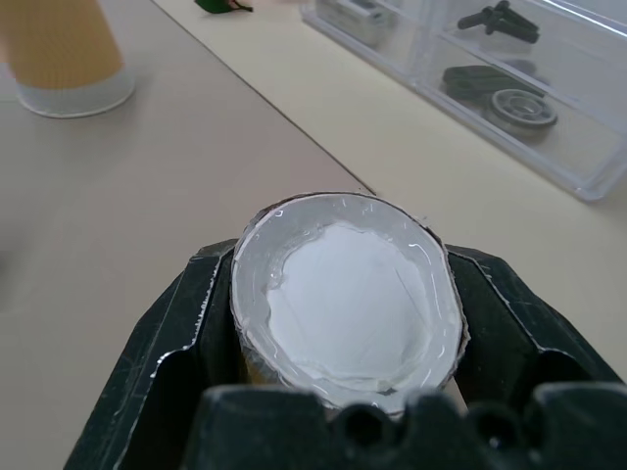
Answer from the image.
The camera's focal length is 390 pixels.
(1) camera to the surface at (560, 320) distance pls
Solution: 6.3 centimeters.
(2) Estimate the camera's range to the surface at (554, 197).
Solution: 25.3 centimeters or so.
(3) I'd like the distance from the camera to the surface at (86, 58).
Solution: The depth is 23.5 centimeters.
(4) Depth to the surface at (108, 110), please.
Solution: I'd estimate 26.4 centimeters.
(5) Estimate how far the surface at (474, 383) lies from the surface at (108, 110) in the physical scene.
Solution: Straight line: 28.0 centimeters.
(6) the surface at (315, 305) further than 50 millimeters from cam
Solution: Yes.
